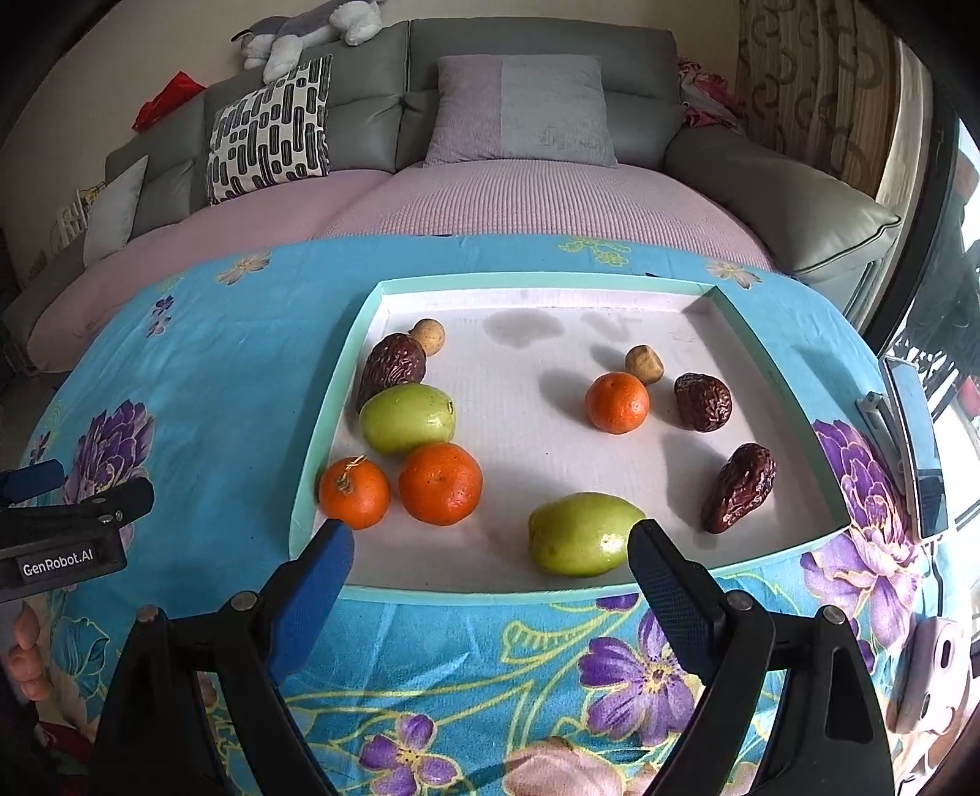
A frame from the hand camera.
A pointer held at the large dark wrinkled fruit at pixel (746, 476) should indicate the orange at pixel (440, 482). Which way in the image does it aim horizontally, left or right?
1: right
2: left
=> 2
If something struck the large dark wrinkled fruit at pixel (746, 476) on its right as seen in the photo, would the large dark wrinkled fruit at pixel (746, 476) move toward the middle or the edge of the frame?
1: the middle
2: the edge
=> 1
